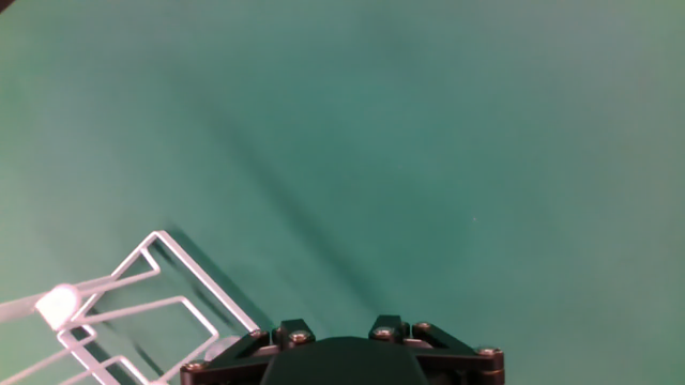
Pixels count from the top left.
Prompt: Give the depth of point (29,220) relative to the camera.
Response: 447 mm

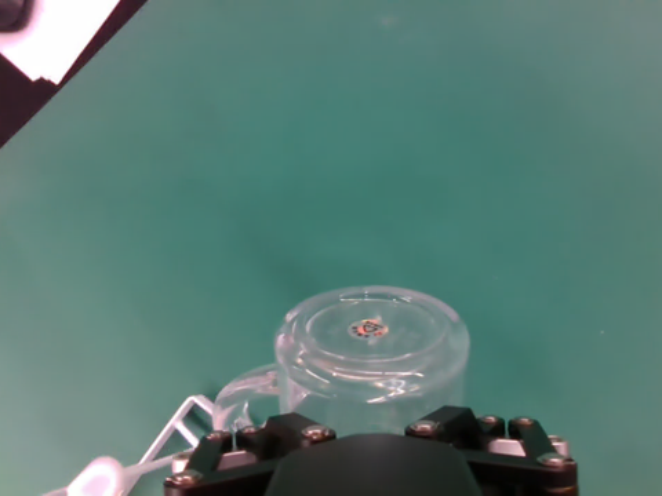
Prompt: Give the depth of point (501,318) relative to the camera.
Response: 409 mm

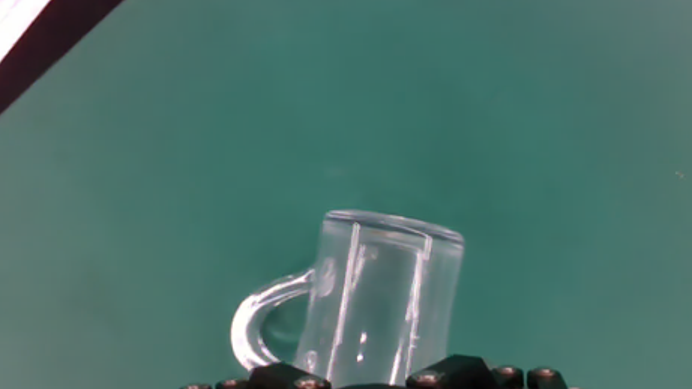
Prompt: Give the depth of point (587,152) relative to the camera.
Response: 384 mm

